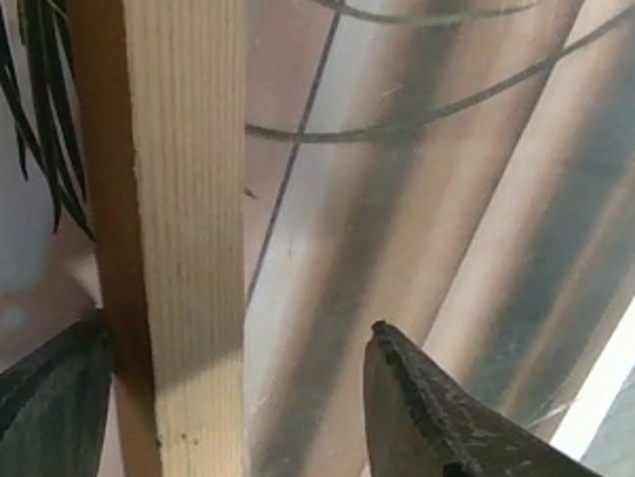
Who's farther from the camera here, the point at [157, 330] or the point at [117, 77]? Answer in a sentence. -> Comparing how far the point at [157, 330] and the point at [117, 77] are from the camera, the farther is the point at [157, 330].
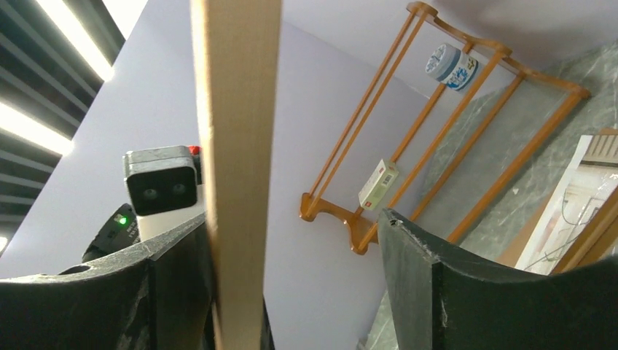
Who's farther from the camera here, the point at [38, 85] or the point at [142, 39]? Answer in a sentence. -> Comparing how far the point at [38, 85] and the point at [142, 39] are from the camera, the farther is the point at [38, 85].
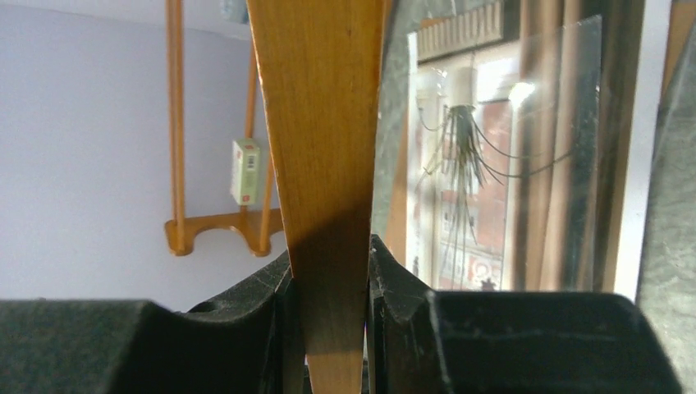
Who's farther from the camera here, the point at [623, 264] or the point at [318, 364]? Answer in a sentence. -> Comparing how far the point at [623, 264] and the point at [318, 364] are from the camera, the farther is the point at [623, 264].
